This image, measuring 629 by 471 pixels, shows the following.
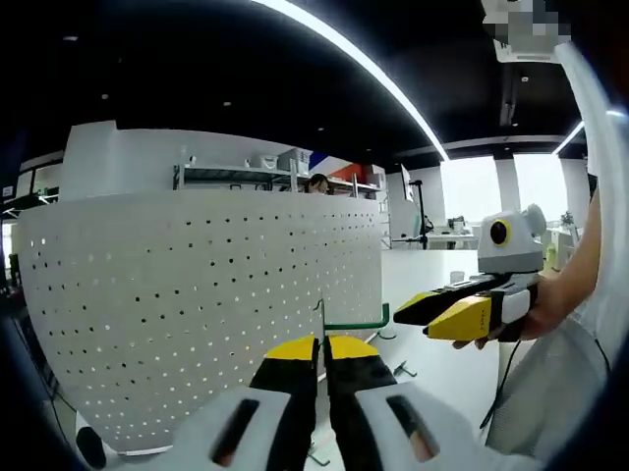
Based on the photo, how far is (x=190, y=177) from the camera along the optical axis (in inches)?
81.22

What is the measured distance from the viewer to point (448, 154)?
14.013 feet

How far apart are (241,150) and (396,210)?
12.613 ft

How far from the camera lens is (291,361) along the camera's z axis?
0.256ft

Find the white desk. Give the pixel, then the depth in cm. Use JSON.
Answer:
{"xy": [433, 363], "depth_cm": 34.9}

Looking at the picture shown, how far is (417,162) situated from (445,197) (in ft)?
3.926

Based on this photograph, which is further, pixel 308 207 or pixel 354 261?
pixel 354 261

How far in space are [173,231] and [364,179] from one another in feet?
16.177

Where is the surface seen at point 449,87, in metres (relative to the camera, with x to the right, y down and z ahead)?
(2.011, -2.319, 2.041)

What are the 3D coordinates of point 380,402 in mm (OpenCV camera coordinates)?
(19, 49, 46)

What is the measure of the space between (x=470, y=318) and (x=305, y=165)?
310.7 cm

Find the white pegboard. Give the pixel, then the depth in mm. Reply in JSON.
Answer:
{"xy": [197, 305], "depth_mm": 211}

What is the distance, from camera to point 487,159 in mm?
3712

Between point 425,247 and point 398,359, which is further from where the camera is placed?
point 425,247

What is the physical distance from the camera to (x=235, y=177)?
250.6 cm

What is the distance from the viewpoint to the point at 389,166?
5230mm

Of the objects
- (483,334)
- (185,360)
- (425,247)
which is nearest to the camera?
(483,334)

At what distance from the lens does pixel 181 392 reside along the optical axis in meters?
0.173

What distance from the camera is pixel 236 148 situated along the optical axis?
2.703 meters

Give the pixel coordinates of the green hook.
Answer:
(356, 326)
